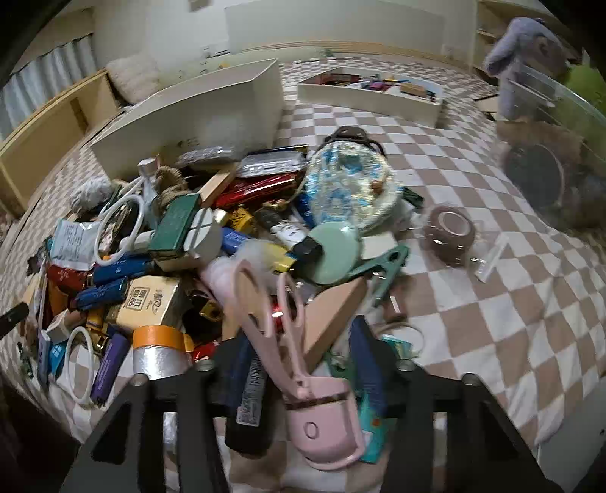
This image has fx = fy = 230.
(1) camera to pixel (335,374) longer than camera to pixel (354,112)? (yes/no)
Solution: No
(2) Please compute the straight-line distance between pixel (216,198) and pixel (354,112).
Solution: approx 34.7 centimetres
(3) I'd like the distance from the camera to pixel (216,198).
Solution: Its depth is about 22.0 centimetres.
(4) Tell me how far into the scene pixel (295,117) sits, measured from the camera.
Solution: Its depth is about 38.9 centimetres.
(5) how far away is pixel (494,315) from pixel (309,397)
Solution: It's about 15.4 centimetres.
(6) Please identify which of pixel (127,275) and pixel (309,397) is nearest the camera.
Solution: Pretty sure it's pixel (309,397).
